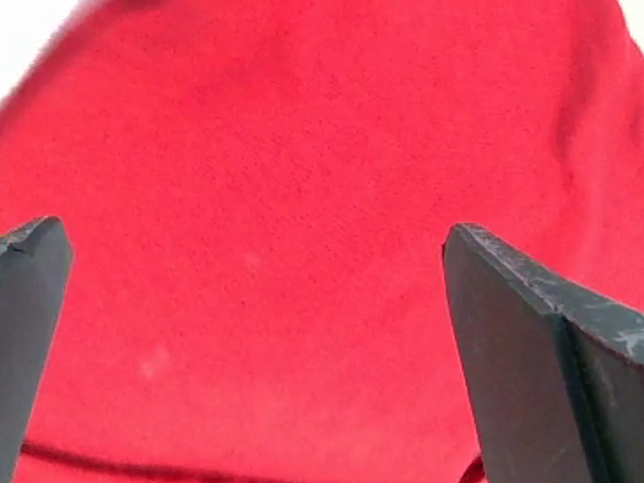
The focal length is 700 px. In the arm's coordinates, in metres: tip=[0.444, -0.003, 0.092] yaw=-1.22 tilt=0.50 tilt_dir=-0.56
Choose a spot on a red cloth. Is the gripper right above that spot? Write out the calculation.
Red cloth: pixel (347, 73)
Where the gripper would land: (166, 96)
Gap right in the picture ≈ 0.058 m
Gap up in the picture ≈ -0.003 m
Picture right, in the arm's axes = (cos(yaw), sin(yaw)) = (cos(-1.22), sin(-1.22)) = (0.344, -0.939)
Picture up, in the arm's axes = (-sin(yaw), cos(yaw)) = (0.939, 0.344)
Move = gap right × picture right + gap up × picture up = 0.058 × (0.344, -0.939) + (-0.003) × (0.939, 0.344) = (0.017, -0.055) m
Target = tip + move = (0.444, -0.003) + (0.017, -0.055) = (0.461, -0.058) m
Distance to move = √(0.017² + (-0.055)²) = 0.058 m
Lined up (within 0.02 m)? 0.058 ≥ 0.02, so no
